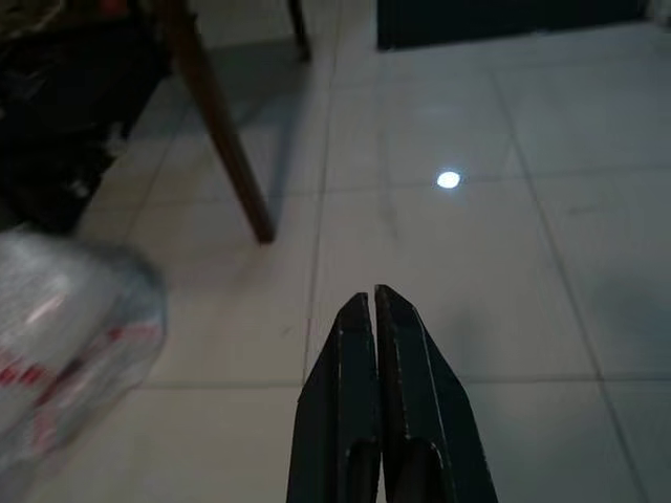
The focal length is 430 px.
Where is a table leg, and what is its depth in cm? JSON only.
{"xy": [173, 28], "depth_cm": 69.3}
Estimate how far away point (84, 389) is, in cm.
83.6
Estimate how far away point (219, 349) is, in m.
0.93
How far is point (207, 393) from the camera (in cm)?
87.9
